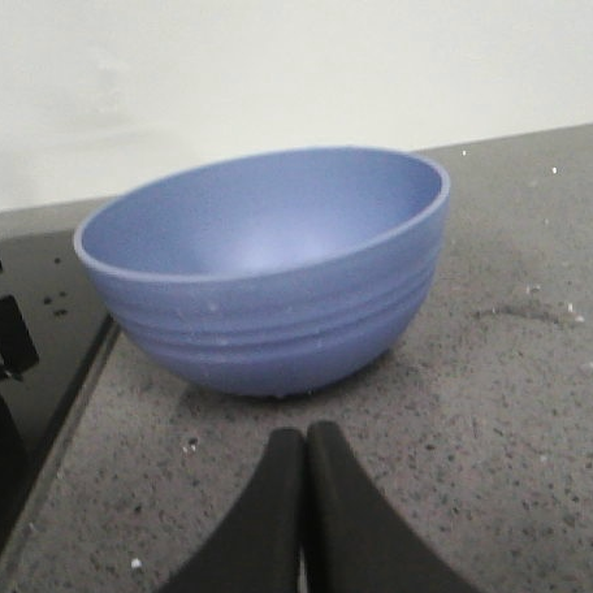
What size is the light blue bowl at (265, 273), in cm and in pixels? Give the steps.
True size ≈ 12.1 cm
Edges: (103, 299), (439, 251)
Size in pixels = √((439 − 103)² + (299 − 251)²) = 339 px
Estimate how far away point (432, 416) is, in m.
0.238
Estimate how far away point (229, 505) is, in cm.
21.3
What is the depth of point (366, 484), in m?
0.090
